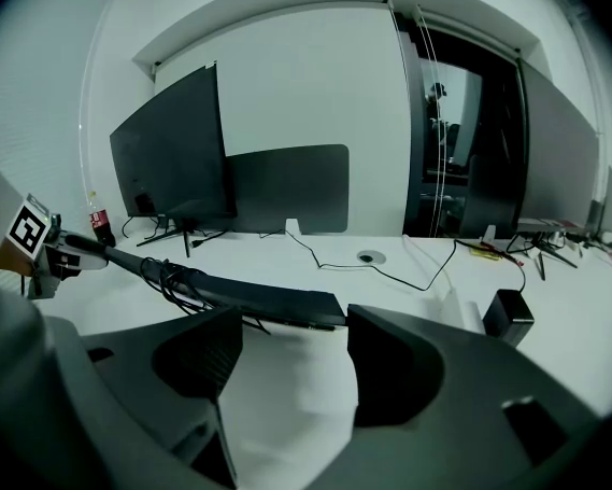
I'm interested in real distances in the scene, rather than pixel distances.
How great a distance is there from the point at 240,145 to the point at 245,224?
1.220 feet

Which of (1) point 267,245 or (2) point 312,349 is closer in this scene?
(2) point 312,349

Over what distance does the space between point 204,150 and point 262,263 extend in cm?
29.7

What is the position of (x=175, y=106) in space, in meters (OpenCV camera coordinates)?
(-0.314, -0.333, 0.243)

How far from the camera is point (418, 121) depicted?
1.584 feet

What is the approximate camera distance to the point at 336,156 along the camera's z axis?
1.215 feet

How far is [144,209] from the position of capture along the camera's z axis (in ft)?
1.43

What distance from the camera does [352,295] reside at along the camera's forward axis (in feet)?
0.87

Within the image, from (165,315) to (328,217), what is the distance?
0.43 metres

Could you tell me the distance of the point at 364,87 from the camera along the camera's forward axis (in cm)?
42.7

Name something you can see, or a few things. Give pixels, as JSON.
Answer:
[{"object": "keyboard", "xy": [259, 299]}]

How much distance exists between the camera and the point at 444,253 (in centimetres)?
35.5

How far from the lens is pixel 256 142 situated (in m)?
0.58

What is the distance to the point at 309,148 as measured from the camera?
37.0 centimetres

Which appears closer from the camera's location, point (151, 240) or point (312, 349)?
point (312, 349)

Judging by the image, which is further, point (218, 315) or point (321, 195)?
point (321, 195)

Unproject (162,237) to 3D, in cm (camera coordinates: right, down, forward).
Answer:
(-54.7, -1.8, 49.7)

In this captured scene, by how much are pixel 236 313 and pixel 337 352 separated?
15.3 centimetres
